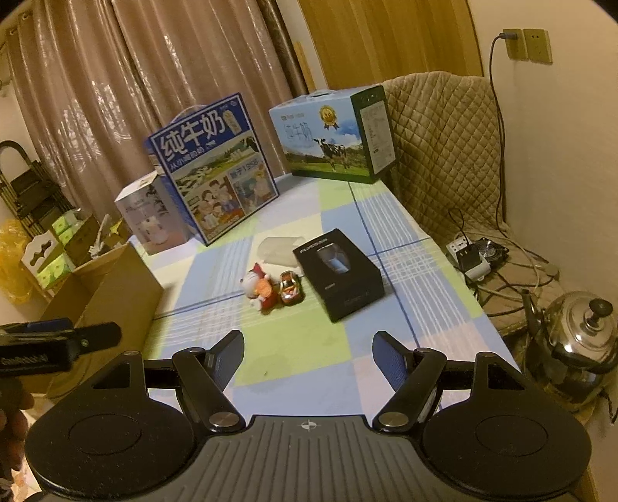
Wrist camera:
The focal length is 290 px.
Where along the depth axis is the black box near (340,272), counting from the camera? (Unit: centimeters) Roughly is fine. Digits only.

36

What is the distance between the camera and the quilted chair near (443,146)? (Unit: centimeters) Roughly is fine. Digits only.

72

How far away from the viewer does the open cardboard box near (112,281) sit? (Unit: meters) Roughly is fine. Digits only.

0.39

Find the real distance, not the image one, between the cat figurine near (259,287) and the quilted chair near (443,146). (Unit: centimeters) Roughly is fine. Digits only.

67

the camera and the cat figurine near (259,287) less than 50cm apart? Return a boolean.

true

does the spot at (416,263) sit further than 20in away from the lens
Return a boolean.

false

